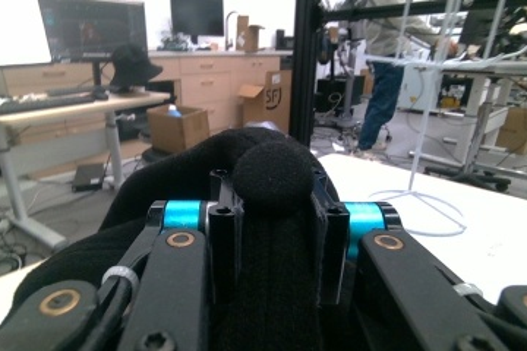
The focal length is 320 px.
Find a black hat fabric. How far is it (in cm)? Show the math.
Position in the image: (136, 69)
Edge pixels: (113, 65), (154, 65)
Span in pixels = 154 − 113 = 41 px
Real span ≈ 18.7 cm
Depth = focal length × real span ÷ span in pixels = 320 × 18.7 ÷ 41 = 146.0 cm
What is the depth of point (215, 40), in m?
3.21
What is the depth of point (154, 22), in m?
2.78
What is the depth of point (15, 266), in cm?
126.4
